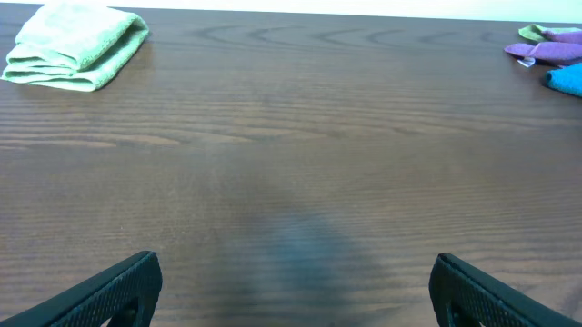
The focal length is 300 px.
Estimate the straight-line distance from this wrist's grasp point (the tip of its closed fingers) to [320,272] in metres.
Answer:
0.143

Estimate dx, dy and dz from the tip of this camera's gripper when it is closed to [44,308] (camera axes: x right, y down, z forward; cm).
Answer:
(-4.9, -0.5, -3.6)

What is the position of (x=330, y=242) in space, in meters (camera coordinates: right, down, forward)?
(0.031, 0.065, 0.245)

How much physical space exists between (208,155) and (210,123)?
4.9 cm

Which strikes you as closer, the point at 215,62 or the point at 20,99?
the point at 20,99

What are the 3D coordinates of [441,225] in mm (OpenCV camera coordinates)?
(134, 56, 266)

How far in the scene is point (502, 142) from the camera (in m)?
0.356

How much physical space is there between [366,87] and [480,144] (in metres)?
0.159

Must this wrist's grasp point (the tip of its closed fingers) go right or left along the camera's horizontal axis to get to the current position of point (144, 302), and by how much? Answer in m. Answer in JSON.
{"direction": "left", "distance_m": 0.043}

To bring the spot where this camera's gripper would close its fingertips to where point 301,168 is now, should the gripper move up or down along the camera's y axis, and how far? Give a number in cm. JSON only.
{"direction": "up", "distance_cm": 2.9}

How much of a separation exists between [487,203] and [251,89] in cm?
29.3

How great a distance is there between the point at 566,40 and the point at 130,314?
0.709 m

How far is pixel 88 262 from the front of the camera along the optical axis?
0.706 feet

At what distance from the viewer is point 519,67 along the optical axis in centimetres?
49.3

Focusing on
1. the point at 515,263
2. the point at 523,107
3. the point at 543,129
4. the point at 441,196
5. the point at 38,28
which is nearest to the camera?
the point at 515,263

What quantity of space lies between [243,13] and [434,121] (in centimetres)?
38.5

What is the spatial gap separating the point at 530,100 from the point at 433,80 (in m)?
0.142

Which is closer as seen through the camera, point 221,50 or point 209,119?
point 209,119

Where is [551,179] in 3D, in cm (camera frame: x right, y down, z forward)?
(28.3, 1.7, 32.0)

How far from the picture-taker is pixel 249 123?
1.097ft

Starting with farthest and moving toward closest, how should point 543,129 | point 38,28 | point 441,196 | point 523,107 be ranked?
point 523,107
point 543,129
point 38,28
point 441,196

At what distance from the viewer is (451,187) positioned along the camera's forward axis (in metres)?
0.298

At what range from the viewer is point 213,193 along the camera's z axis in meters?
0.266

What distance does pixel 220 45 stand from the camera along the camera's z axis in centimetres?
44.6

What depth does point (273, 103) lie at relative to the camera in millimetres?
363

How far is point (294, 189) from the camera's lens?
0.914 feet

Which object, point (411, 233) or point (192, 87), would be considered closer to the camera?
point (411, 233)
